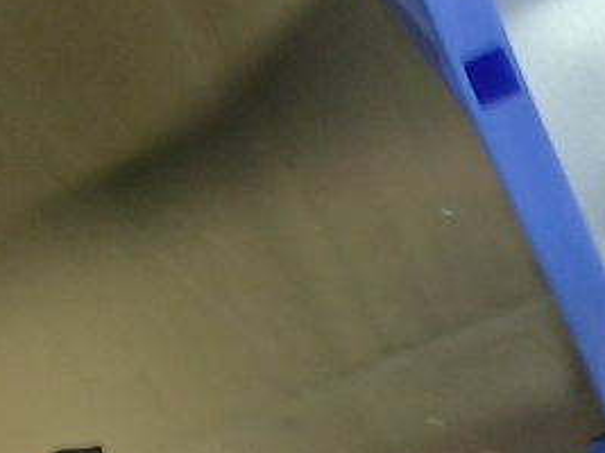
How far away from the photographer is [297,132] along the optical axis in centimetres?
31.8

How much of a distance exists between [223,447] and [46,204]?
10.2cm

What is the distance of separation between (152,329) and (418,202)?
0.094m

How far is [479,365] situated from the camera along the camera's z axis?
35.1 cm

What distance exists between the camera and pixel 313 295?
339 millimetres

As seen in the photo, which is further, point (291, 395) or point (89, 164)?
point (291, 395)

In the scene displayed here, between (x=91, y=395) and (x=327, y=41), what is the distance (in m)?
0.139

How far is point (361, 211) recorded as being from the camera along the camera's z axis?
0.329 meters

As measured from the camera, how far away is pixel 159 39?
0.304 m

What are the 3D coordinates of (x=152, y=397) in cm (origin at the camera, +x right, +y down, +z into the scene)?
(-4.9, 5.5, 34.9)

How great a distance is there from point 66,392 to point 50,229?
2.24 inches

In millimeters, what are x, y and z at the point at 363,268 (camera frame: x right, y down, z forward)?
(20, 13, 336)

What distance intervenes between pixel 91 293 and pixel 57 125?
5.6cm

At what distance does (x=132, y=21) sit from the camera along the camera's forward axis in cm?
30.1

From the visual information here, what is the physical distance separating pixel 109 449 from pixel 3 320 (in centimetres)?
5.7

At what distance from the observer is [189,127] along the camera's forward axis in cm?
31.4

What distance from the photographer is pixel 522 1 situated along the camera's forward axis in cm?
28.8

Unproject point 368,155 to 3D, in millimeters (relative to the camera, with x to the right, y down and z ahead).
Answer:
(20, -22, 322)

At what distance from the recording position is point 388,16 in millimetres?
306
